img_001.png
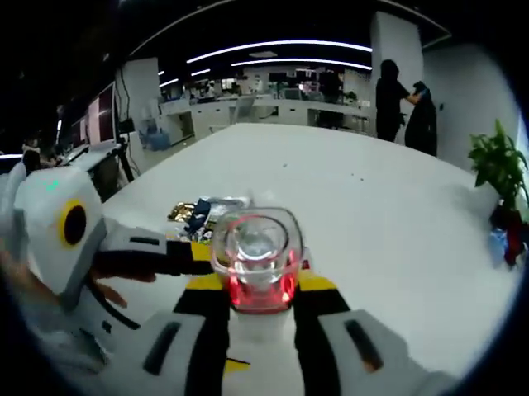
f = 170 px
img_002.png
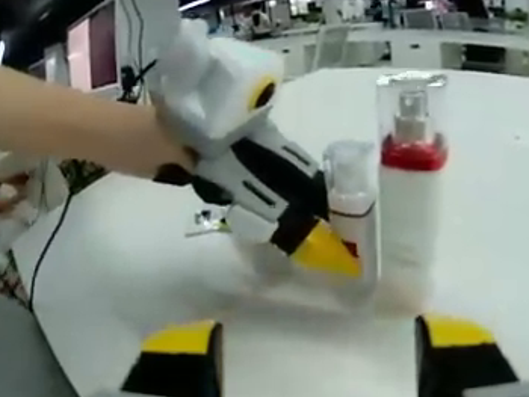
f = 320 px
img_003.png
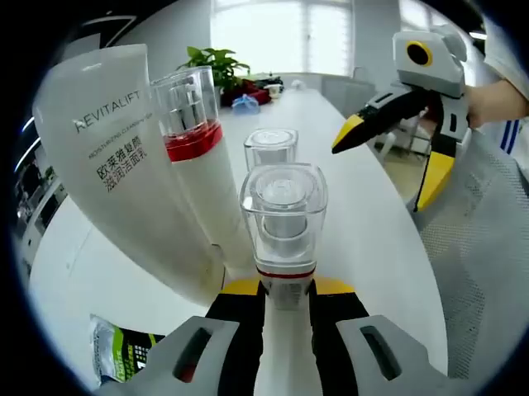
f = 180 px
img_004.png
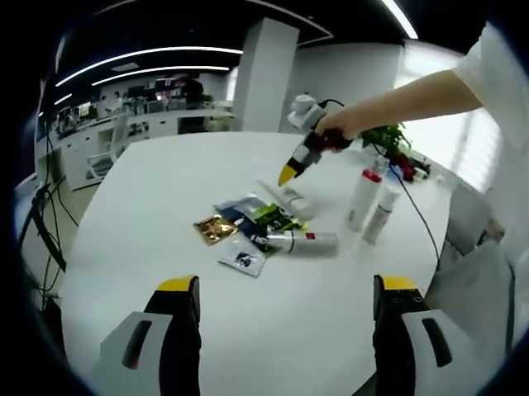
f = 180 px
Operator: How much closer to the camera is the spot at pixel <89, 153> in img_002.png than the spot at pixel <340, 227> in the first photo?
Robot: 6.4 cm.
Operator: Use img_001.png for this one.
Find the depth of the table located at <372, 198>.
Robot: Roughly 35.1 cm.
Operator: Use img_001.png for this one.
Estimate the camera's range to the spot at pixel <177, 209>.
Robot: Roughly 34.5 cm.
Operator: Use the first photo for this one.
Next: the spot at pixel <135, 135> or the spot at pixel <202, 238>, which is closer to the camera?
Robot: The spot at pixel <202, 238>.
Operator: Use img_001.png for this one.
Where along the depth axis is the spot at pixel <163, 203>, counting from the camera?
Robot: Roughly 37.2 cm.
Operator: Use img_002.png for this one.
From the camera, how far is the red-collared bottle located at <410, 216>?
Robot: Roughly 17.0 cm.
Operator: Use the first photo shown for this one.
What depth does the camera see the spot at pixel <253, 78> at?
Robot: Roughly 452.0 cm.
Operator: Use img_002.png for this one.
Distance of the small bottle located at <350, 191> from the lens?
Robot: Roughly 18.9 cm.
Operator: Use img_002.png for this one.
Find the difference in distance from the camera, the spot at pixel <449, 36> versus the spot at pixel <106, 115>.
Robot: Roughly 175.8 cm.
